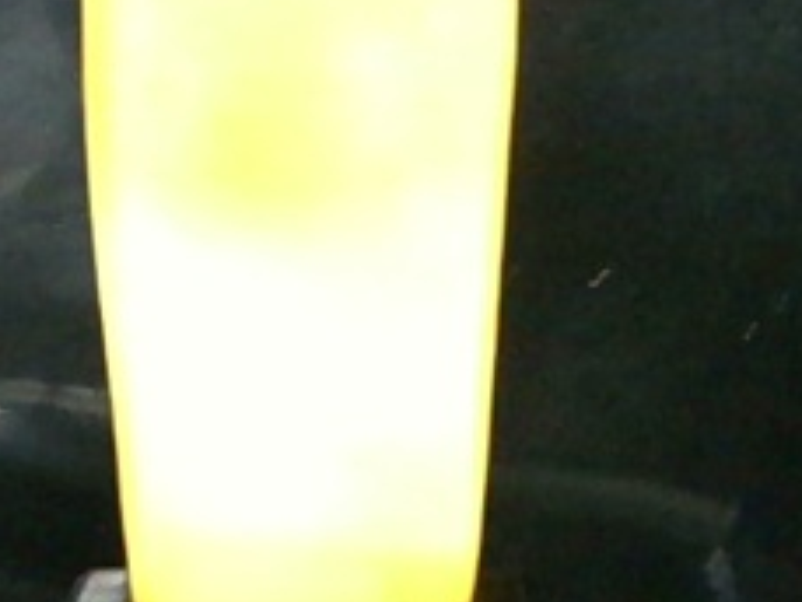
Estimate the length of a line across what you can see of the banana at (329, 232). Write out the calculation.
Physical size ≈ 3.5 cm
Opposite edges: (96, 232), (502, 232)
Size in pixels = 502 - 96 = 406 px
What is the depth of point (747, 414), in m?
0.330
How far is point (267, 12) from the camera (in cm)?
10.4
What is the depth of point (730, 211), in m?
0.314
